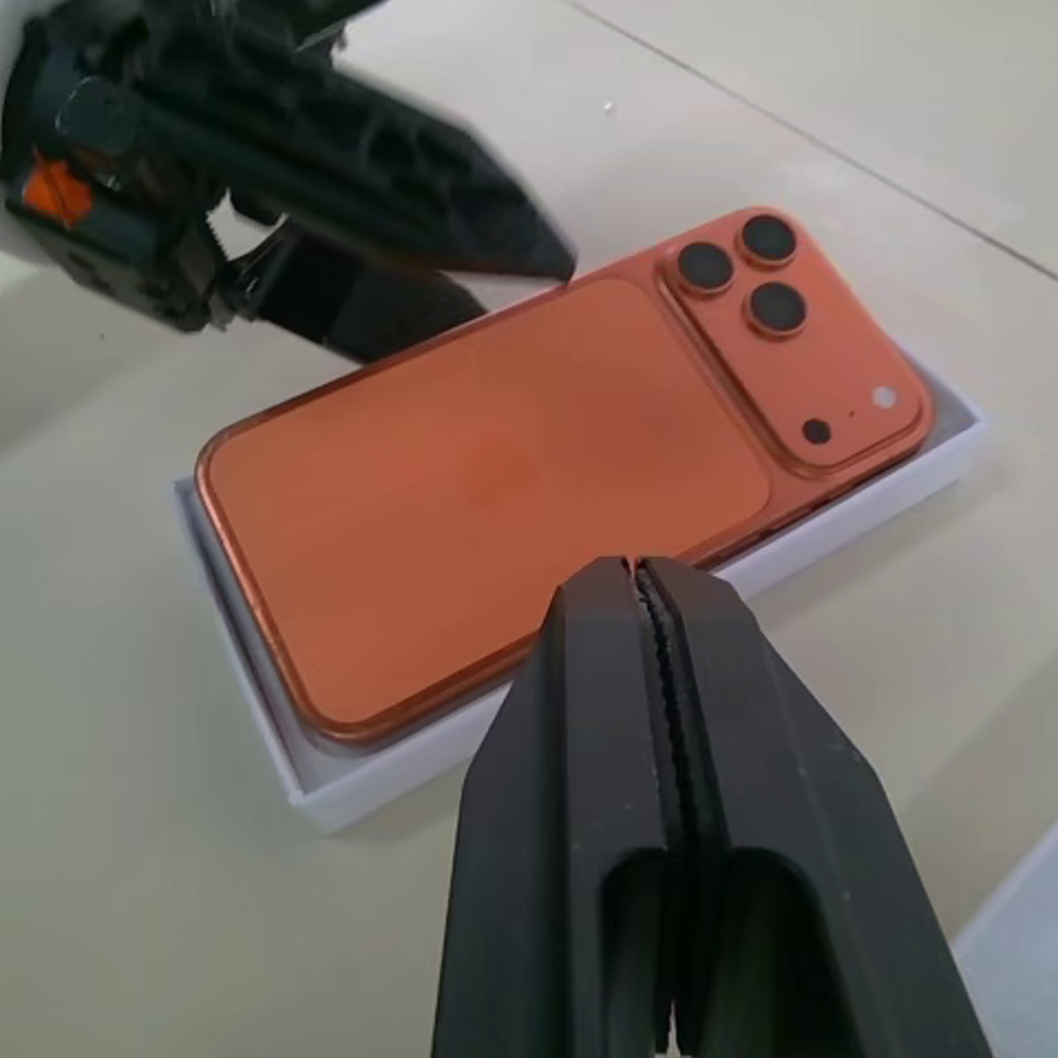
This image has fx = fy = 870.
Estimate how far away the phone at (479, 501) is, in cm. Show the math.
True size ≈ 16.1 cm
Opposite edges: (250, 608), (871, 320)
Size in pixels = sqrt((871 - 250)^2 + (608 - 320)^2) = 685 px
Depth = focal length * true size / size in pixels = 870 * 16.1 / 685 = 20.4 cm
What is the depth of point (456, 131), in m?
0.147
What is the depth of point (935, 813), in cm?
17.5
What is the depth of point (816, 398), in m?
0.206
